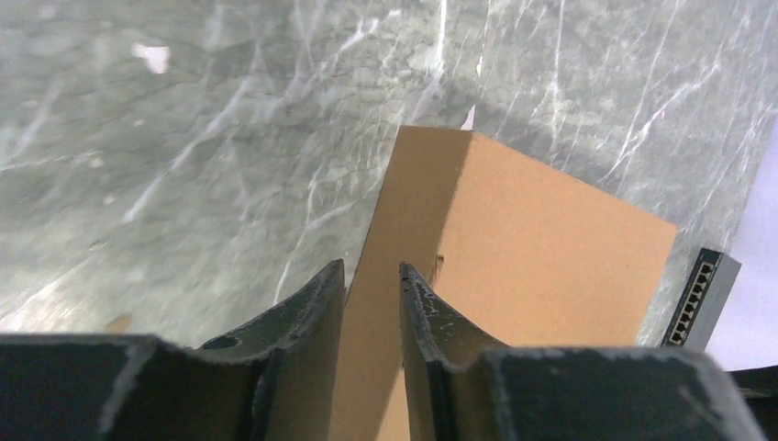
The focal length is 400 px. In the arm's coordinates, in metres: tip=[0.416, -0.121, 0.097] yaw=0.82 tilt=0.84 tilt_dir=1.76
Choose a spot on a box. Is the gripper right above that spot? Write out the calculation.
Box: pixel (539, 253)
Going straight down, the gripper lands at: (296, 225)
Gap right in the picture ~ 0.122 m
Gap up in the picture ~ -0.018 m
Picture right, in the arm's axes = (cos(yaw), sin(yaw)) = (cos(0.82), sin(0.82)) = (0.682, 0.731)
Picture up, in the arm's axes = (-sin(yaw), cos(yaw)) = (-0.731, 0.682)
Move = gap right * picture right + gap up * picture up = 0.122 * (0.682, 0.731) + (-0.018) * (-0.731, 0.682) = (0.096, 0.077) m
Target = tip + move = (0.416, -0.121) + (0.096, 0.077) = (0.512, -0.044) m
Length of the move = sqrt(0.096**2 + 0.077**2) = 0.123 m
Lined up (within 0.02 m)? 0.123 >= 0.02, so no
